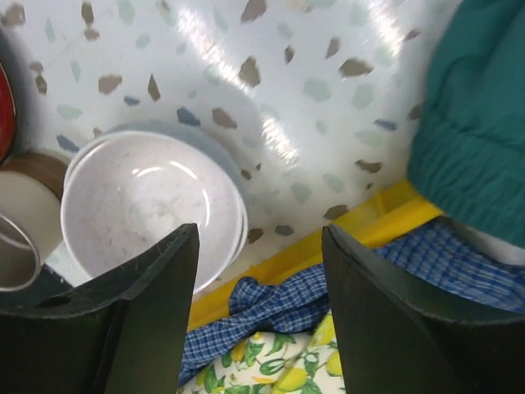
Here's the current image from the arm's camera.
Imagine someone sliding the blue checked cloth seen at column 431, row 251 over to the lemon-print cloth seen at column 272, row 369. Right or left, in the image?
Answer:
left
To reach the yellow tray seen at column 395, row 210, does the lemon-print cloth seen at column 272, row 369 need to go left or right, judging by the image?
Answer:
right
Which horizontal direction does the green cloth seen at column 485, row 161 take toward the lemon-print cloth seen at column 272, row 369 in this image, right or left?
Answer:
left
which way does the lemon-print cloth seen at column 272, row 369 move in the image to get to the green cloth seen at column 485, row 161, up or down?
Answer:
up
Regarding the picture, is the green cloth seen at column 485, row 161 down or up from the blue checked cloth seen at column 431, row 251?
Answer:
up
